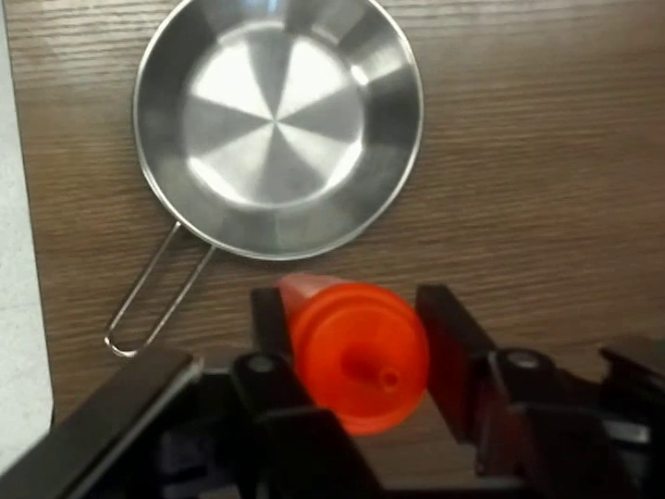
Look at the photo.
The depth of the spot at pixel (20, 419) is 99.1 cm.
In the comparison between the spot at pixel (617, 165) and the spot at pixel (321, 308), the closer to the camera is the spot at pixel (321, 308).
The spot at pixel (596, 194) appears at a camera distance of 38.2 cm.
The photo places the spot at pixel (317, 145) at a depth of 34.8 cm.
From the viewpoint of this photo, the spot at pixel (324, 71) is 34.4 cm away.
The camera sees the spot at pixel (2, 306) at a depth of 96.5 cm.
